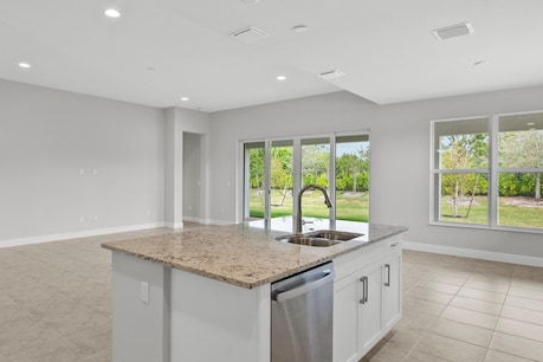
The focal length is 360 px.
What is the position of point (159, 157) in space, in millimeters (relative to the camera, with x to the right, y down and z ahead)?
(-2748, -564, 8481)

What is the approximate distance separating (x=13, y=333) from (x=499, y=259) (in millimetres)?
6435

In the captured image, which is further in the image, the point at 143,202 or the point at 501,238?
the point at 143,202

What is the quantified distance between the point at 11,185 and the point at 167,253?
5612 mm

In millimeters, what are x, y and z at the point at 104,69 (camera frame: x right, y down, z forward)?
(-2568, -1721, 5238)

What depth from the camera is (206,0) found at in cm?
270

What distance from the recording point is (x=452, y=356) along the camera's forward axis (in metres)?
2.79

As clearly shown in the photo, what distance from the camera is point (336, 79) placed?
16.4 feet

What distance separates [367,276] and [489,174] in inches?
184

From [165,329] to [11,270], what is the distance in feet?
12.9

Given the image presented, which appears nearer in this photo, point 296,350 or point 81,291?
point 296,350

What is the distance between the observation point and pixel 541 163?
228 inches

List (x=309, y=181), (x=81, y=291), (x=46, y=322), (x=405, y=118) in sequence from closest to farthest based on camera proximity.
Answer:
(x=46, y=322) < (x=81, y=291) < (x=405, y=118) < (x=309, y=181)

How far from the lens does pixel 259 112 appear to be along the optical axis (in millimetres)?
8472

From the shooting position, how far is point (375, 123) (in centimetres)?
697

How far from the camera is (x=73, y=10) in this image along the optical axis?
3.27 metres

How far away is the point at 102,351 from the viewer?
2.51 meters

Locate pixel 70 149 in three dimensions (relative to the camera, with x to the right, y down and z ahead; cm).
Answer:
(-397, -62, 668)

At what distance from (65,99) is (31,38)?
9.35 ft

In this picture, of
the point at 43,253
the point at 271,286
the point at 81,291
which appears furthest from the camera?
the point at 43,253

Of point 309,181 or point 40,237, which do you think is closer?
point 40,237

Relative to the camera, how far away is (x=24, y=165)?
597 centimetres

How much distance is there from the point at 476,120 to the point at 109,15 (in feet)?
18.6
